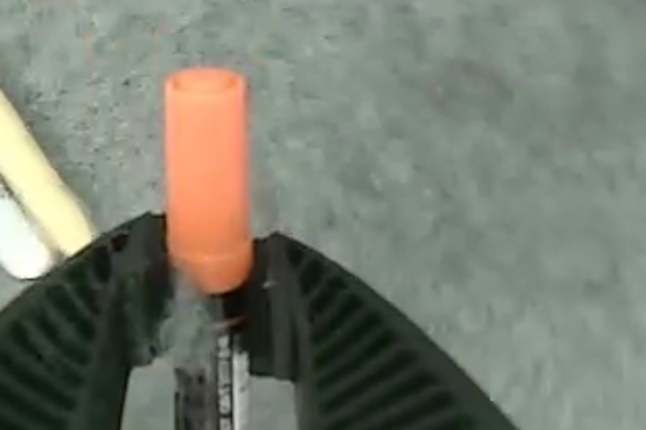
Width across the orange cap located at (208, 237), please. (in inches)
Around 0.4in across.

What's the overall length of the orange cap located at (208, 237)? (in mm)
Roughly 30mm.

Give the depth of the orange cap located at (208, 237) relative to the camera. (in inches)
4.8in, roughly.

